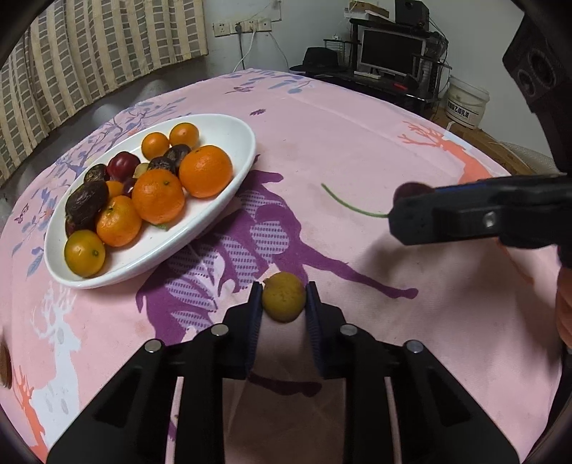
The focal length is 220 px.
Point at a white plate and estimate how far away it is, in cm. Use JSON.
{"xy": [236, 125], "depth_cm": 21.6}
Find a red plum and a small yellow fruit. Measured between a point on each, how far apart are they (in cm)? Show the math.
Red plum: pixel (122, 165), depth ≈ 18.2 cm
Small yellow fruit: pixel (284, 302), depth ≈ 10.8 cm
Offset in the image plane ≈ 20.5 cm
Depth offset = 18.2 − 10.8 = 7.4 cm
Total distance = √(offset in the image plane² + depth offset²) = √(20.5² + 7.4²) = 21.8 cm
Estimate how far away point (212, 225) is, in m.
0.164
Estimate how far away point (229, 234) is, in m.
0.158
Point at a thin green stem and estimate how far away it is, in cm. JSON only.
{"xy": [343, 203], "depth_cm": 17.3}
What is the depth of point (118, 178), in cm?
18.5
